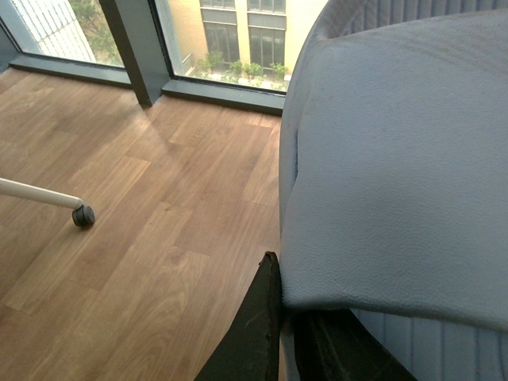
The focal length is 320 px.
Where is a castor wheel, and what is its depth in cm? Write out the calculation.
Location: (83, 217)
Endpoints: (79, 207), (87, 226)
Span in the image = sqrt((87 - 79)^2 + (226 - 207)^2) = 21 px
Physical span ≈ 5.2 cm
Depth = focal length * physical span / span in the image = 320 * 5.2 / 21 = 79.2 cm
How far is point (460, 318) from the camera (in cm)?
6.3
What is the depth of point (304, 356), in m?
0.071
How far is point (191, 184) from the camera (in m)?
0.897
